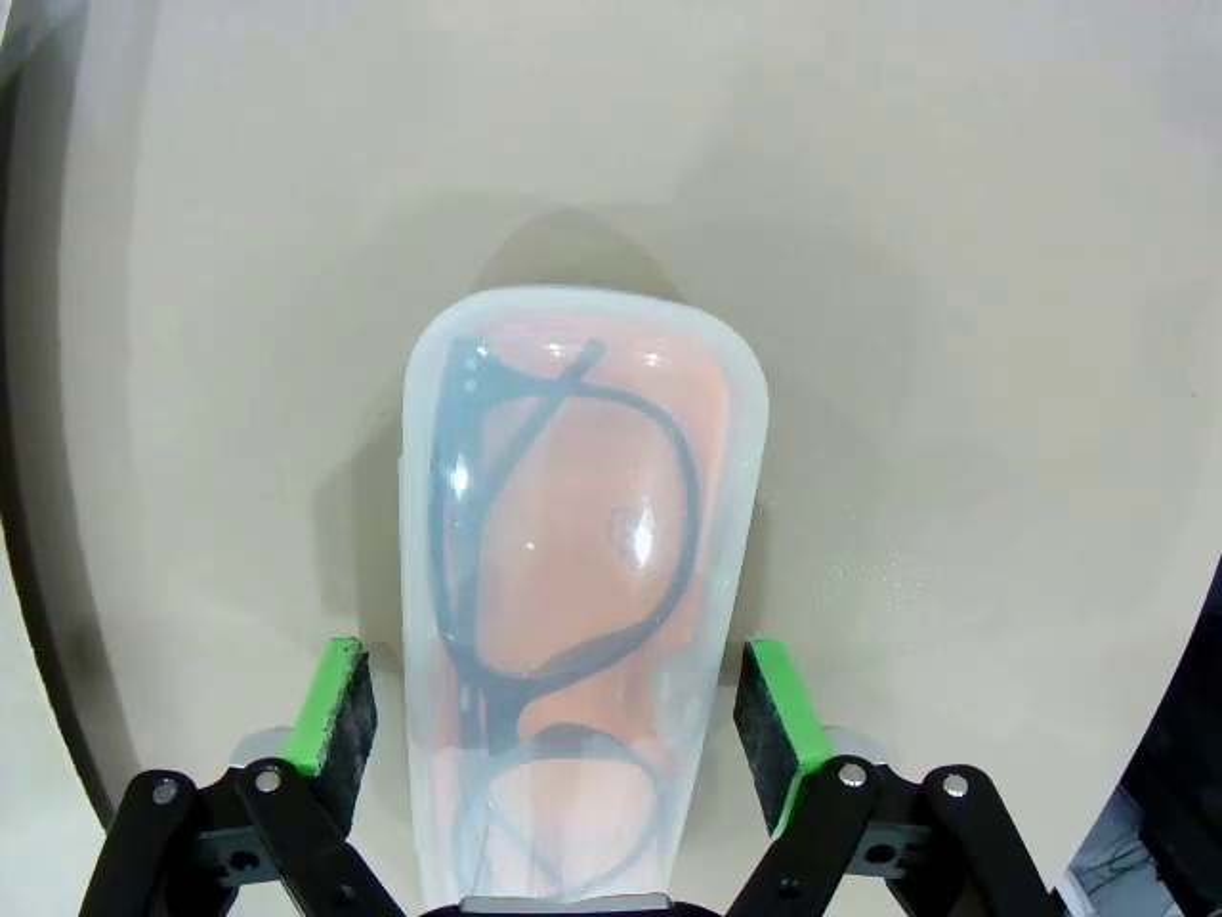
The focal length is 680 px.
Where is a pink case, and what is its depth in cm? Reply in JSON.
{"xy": [571, 572], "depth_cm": 12.5}
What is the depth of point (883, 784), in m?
0.09
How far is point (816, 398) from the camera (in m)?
0.14
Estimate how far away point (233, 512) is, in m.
0.14
